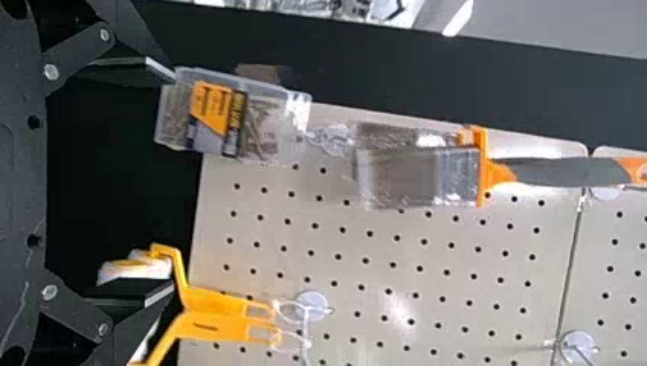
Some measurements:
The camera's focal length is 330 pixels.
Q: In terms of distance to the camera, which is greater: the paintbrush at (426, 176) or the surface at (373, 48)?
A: surface at (373, 48)
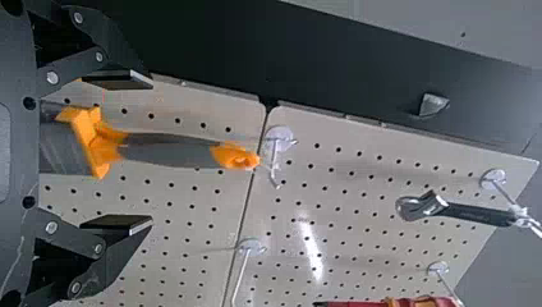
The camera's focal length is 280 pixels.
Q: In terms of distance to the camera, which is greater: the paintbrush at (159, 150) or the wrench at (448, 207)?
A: wrench
